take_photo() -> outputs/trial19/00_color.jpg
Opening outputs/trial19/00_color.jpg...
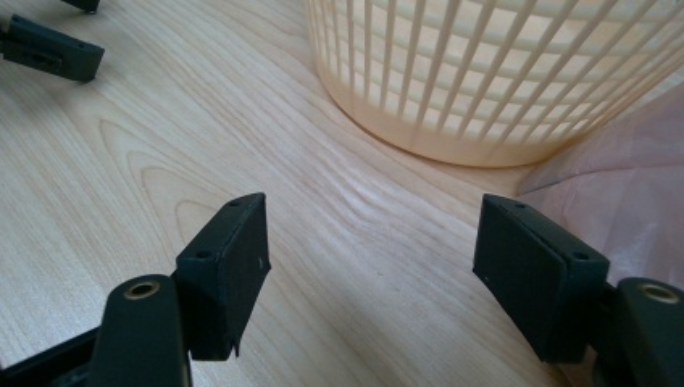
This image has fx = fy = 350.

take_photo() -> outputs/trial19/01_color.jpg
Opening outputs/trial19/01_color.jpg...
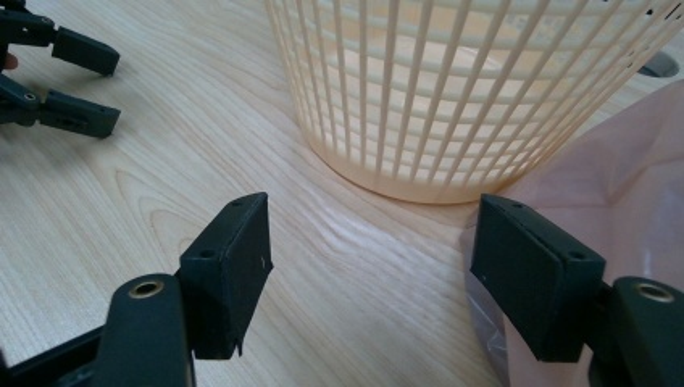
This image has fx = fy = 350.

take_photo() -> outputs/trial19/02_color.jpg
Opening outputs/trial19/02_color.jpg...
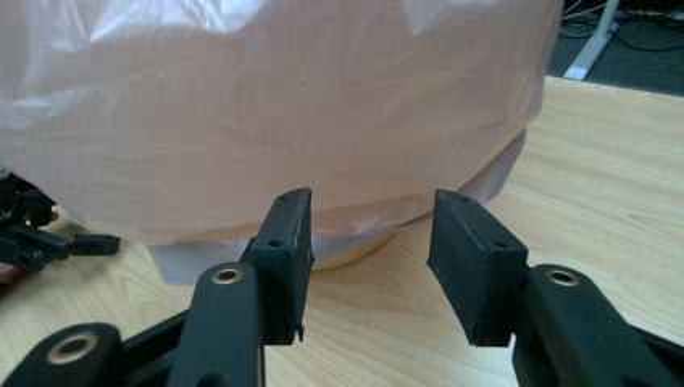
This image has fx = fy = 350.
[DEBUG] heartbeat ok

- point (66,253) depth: 33.2 centimeters
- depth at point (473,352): 23.8 centimeters
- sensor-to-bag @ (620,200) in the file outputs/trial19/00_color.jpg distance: 11.5 centimeters
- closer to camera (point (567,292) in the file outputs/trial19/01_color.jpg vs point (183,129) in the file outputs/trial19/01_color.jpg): Point (567,292) in the file outputs/trial19/01_color.jpg
